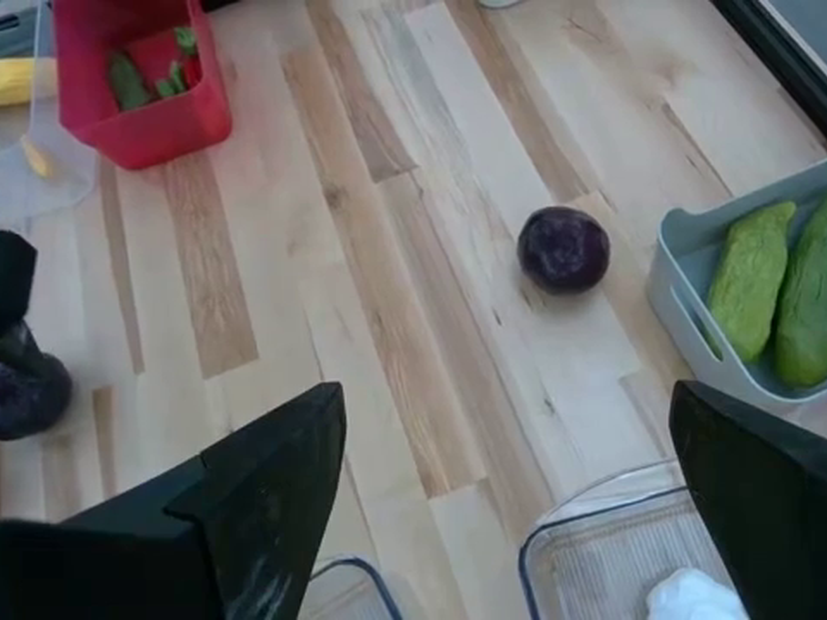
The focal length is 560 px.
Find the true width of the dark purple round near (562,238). 6.3 centimeters
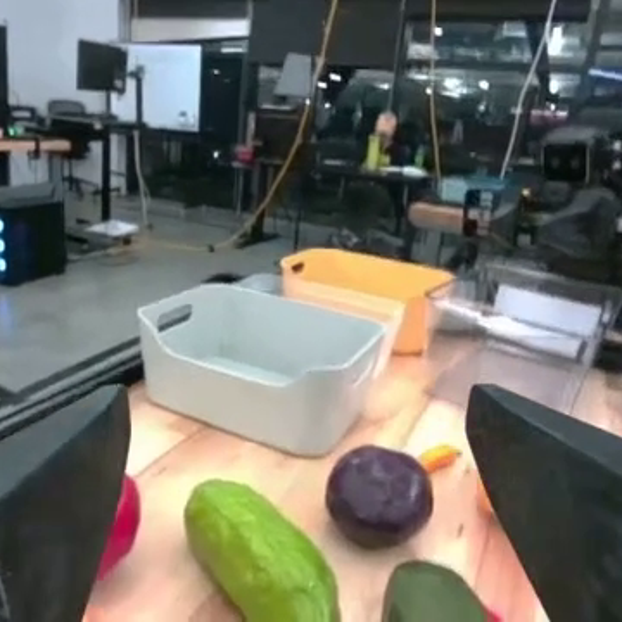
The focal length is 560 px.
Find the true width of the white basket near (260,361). 19.9 centimeters
